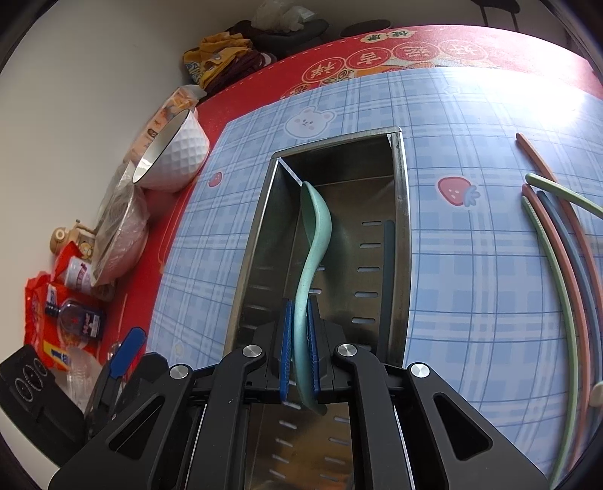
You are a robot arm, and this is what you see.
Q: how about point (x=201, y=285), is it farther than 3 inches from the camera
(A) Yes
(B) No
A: A
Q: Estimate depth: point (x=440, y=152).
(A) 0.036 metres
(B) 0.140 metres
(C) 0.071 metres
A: B
